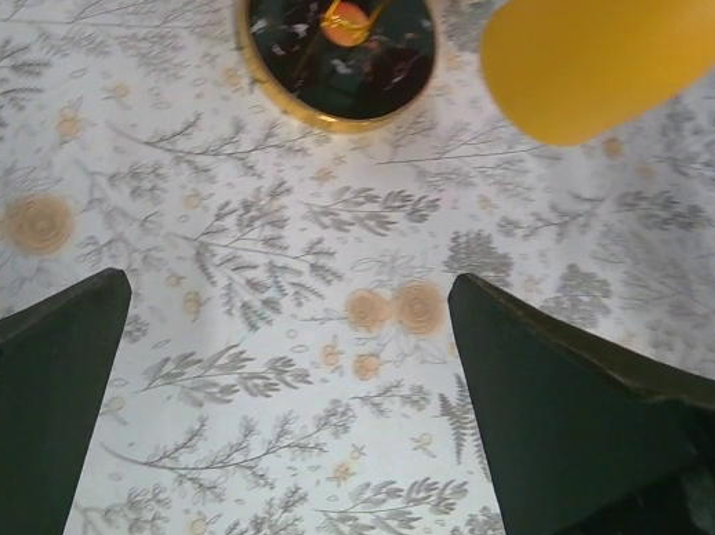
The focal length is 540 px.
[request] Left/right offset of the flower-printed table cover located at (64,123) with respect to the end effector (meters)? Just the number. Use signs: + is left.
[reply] 0.146
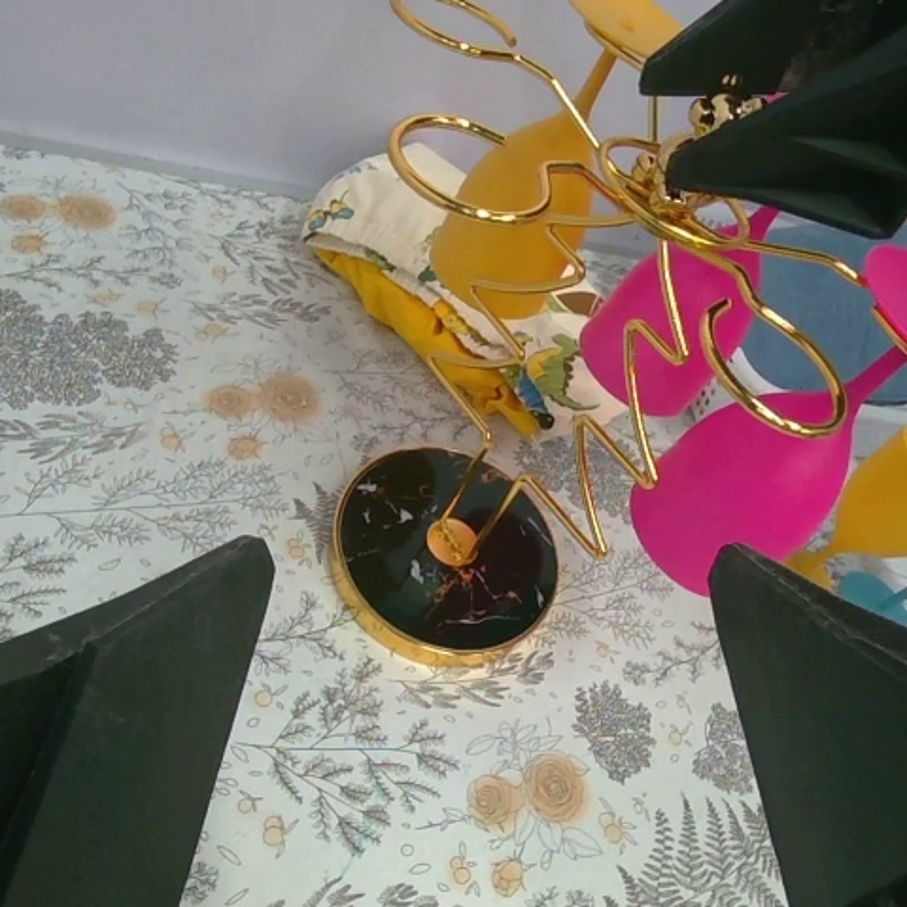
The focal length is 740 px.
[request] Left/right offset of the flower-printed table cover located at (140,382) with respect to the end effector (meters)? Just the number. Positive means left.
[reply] 0.233
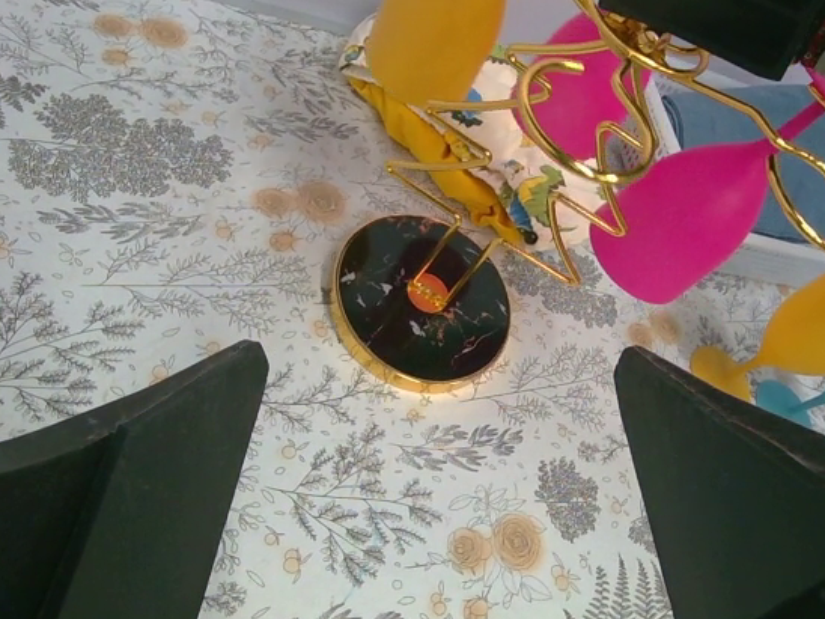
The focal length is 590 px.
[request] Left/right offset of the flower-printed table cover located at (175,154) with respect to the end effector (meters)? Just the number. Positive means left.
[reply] 0.215
